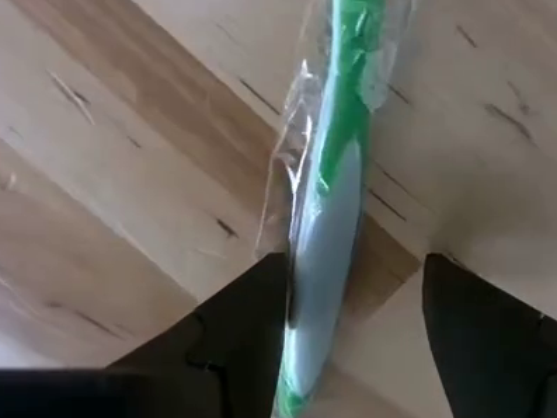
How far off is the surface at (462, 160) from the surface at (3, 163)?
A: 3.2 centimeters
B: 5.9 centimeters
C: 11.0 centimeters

C

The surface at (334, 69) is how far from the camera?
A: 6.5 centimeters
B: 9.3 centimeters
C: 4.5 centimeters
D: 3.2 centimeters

B

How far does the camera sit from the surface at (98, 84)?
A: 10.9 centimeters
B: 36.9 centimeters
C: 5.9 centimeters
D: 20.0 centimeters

A

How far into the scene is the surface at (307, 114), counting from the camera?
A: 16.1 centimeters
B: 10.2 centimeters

B

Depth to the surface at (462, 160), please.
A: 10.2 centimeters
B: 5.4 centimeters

A

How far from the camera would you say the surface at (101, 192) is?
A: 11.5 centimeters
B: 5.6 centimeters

A

